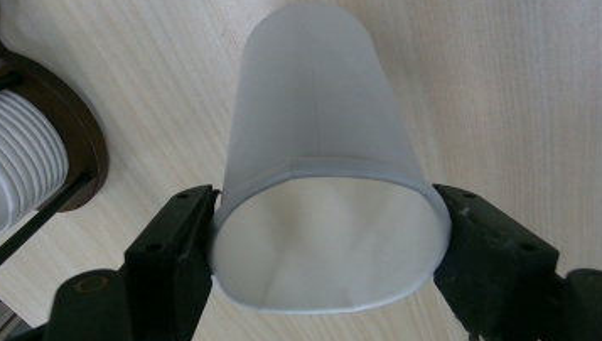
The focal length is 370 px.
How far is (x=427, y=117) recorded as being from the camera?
0.611ft

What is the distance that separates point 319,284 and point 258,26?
8.5 cm

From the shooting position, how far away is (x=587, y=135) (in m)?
0.18

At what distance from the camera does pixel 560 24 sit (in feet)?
0.52

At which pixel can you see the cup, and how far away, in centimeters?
[317, 132], 7.2 centimeters

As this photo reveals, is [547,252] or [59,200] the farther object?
[59,200]

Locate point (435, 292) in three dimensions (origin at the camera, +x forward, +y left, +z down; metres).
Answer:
(0.248, -0.092, 0.083)

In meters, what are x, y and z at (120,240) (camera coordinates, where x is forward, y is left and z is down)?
(0.266, 0.134, 0.052)

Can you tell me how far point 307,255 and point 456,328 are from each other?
0.711 feet

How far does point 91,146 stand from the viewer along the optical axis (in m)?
0.21

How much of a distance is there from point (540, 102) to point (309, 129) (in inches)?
5.99

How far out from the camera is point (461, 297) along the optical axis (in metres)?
0.08

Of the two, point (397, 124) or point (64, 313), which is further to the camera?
point (397, 124)

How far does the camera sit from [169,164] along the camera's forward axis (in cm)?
22.3

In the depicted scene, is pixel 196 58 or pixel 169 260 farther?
pixel 196 58

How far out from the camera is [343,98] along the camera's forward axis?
81mm

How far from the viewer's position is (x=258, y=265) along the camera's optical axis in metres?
0.09
